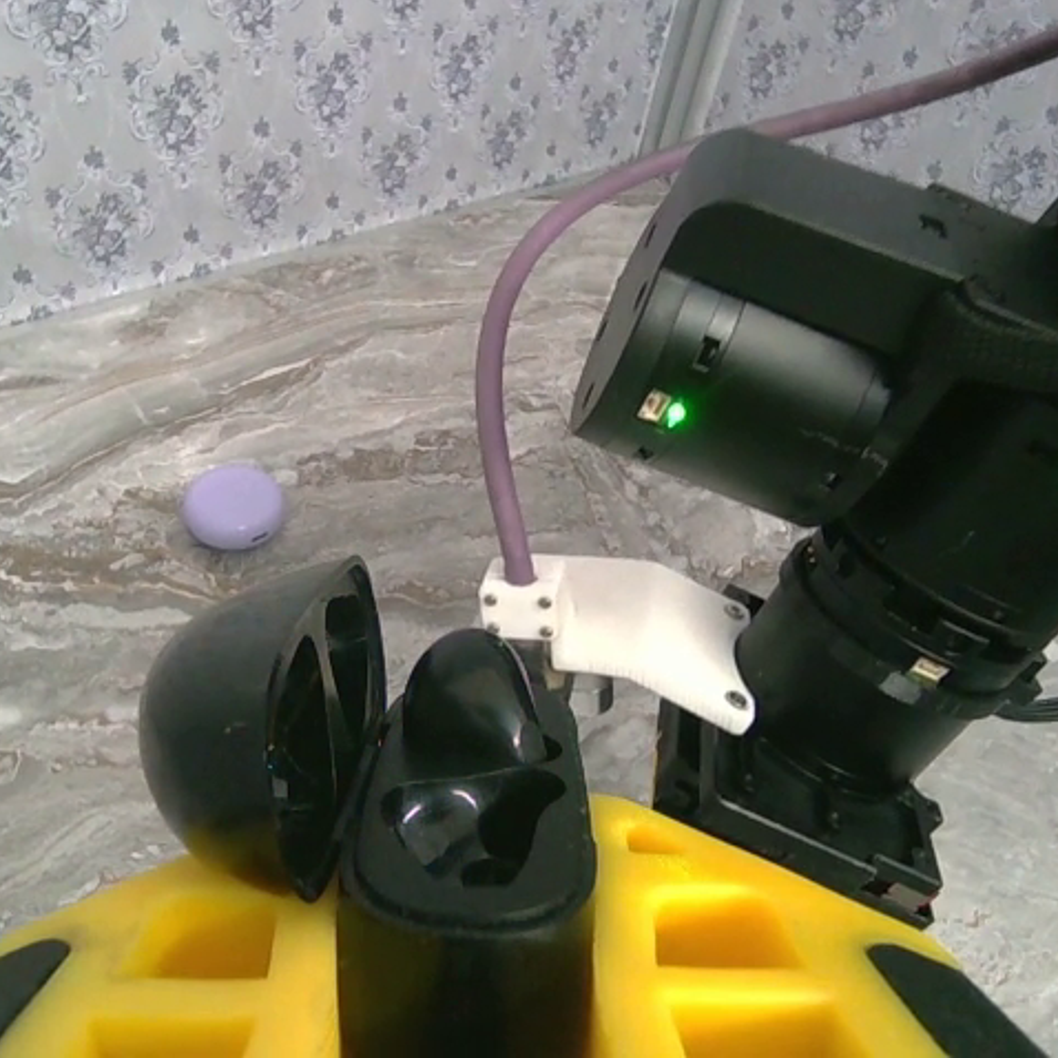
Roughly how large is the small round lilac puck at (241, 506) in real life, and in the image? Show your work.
Physical span ~ 4.9 cm
Edges: (182, 506), (284, 506)
Apparent span = 284 - 182 = 102 px
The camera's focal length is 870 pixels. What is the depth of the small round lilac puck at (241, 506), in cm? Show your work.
Distance = focal length * physical span / apparent span = 870 * 4.9 / 102 = 41.8 cm
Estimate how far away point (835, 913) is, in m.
0.067
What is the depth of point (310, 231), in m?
0.665
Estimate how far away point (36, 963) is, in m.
0.062
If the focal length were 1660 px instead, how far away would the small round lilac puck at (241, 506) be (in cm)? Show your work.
Distance = focal length * physical span / apparent span = 1660 * 4.9 / 102 = 79.7 cm
